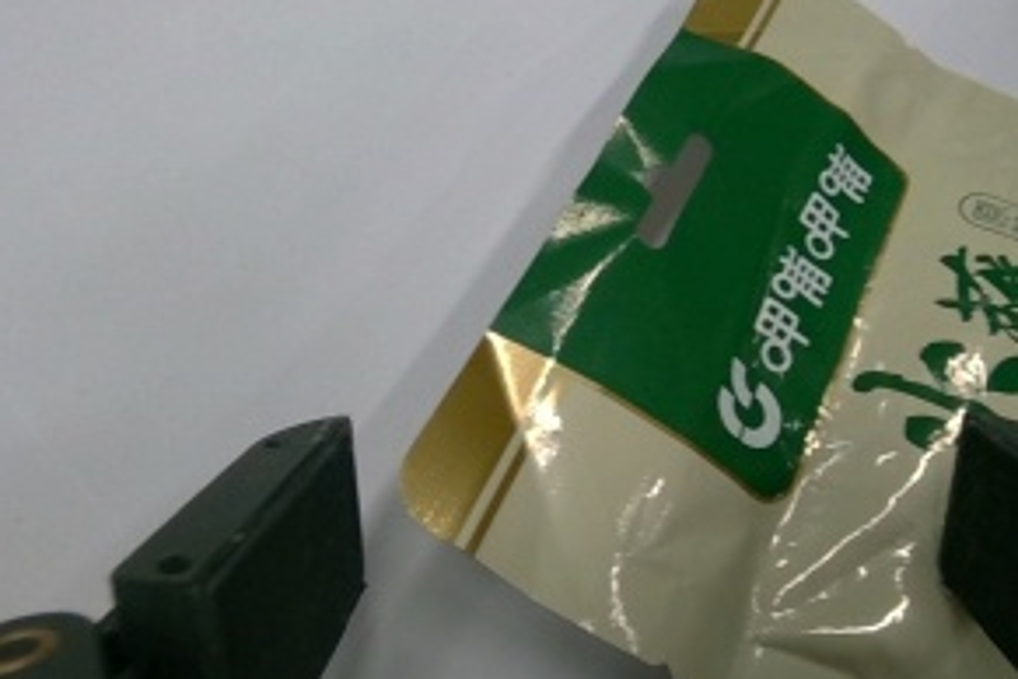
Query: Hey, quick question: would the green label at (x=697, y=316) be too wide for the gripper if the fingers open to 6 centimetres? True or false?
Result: False
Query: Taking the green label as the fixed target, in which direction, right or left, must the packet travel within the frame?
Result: Left
